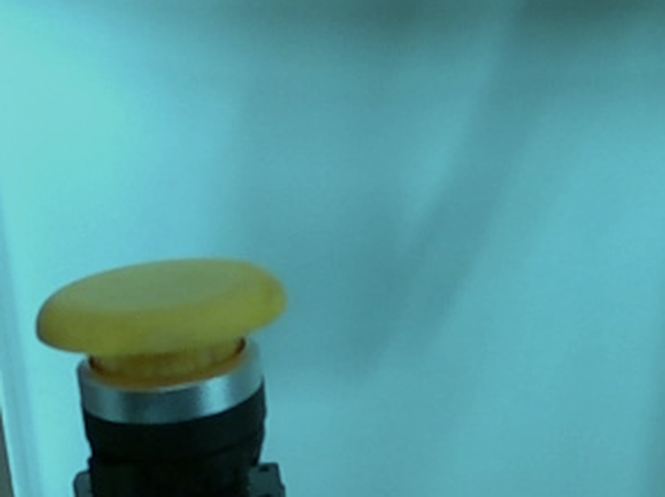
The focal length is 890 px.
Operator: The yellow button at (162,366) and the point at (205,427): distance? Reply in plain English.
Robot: Estimated: 0.4 in.
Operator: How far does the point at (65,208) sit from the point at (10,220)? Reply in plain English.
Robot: Close to 0.5 in.
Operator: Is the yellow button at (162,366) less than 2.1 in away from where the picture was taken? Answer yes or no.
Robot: no
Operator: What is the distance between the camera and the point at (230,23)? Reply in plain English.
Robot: 8.5 in, roughly.
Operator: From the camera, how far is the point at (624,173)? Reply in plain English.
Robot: It's roughly 9.1 in from the lens.
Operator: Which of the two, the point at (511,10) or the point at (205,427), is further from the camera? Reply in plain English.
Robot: I'd go with the point at (511,10).
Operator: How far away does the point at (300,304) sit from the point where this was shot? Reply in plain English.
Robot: Roughly 9.6 in from the viewpoint.
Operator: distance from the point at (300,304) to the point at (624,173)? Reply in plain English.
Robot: It comes to 3.5 in.
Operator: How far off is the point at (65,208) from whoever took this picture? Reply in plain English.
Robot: Estimated at 8.6 in.
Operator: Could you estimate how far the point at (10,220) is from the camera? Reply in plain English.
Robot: Its depth is about 8.4 in.
